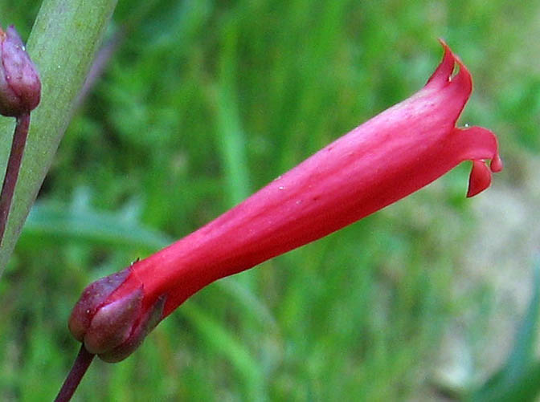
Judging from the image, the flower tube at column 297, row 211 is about 2.6cm long.
